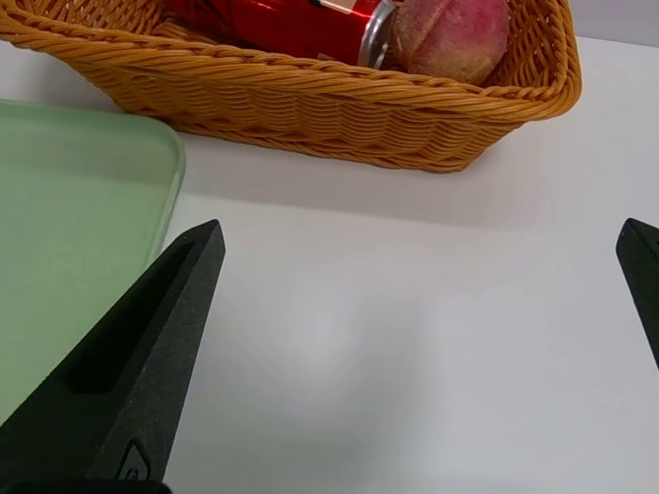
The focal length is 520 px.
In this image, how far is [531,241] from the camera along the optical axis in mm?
315

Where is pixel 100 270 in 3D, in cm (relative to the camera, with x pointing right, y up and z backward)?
(-12.0, -1.3, -28.3)

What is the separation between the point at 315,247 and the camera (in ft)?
0.991

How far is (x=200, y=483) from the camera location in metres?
0.225

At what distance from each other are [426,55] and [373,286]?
14.4 cm

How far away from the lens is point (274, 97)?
0.281 metres

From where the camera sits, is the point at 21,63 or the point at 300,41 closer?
the point at 300,41

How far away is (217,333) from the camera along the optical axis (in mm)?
267

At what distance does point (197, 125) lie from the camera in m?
0.337

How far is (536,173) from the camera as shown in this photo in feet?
1.140

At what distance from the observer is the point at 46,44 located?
0.828 feet

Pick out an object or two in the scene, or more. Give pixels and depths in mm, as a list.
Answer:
- peach [454, 23]: 297 mm
- red can [274, 8]: 332 mm

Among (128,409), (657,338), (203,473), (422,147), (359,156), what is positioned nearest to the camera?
(128,409)

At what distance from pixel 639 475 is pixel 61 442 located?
0.856ft

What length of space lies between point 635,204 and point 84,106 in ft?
1.222

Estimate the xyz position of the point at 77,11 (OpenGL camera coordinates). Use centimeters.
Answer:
(-14.4, 13.5, -31.5)

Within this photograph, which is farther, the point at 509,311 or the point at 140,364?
the point at 509,311

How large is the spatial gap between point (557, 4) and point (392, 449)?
10.37 inches
